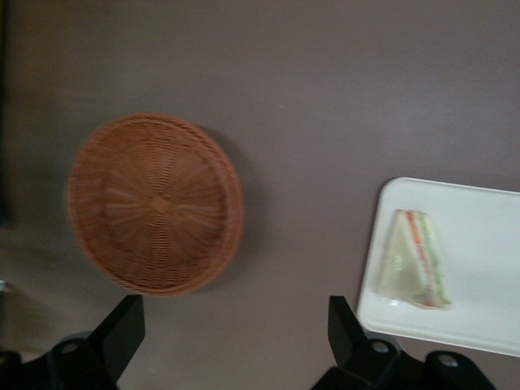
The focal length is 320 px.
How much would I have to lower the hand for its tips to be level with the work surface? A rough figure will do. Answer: The tips are 362 mm up.
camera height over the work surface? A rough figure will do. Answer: The camera is at 512 mm.
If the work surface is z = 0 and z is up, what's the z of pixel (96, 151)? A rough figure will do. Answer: It's 40 mm up.
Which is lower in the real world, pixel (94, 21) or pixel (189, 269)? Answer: Pixel (94, 21) is lower.
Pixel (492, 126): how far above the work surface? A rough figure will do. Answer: It's 0 mm up.
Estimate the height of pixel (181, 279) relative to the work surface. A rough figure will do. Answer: It's 43 mm up.
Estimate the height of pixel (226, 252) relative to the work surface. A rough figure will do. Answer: Its height is 55 mm.
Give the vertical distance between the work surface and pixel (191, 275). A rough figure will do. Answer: Its height is 41 mm.
